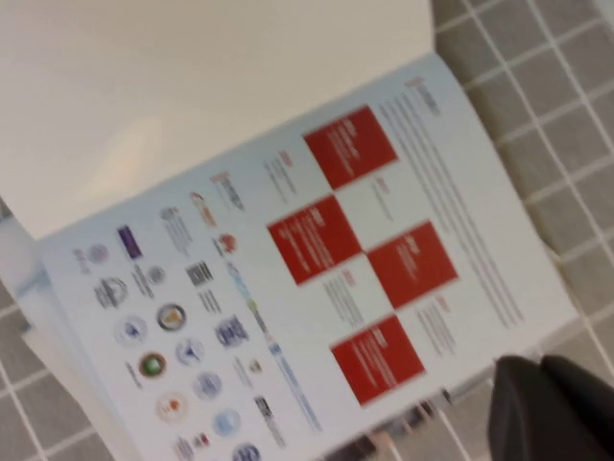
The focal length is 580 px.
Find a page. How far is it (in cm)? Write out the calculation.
Pixel: (338, 269)
Edge pixels: (103, 385), (512, 188)
Apparent span = sqrt((512 - 103)**2 + (385 - 188)**2) = 454 px
True span ~ 29.2 cm
Depth = focal length * true span / apparent span = 580 * 29.2 / 454 = 37.3 cm
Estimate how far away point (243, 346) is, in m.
0.368
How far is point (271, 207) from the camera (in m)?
0.376
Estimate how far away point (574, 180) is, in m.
0.404
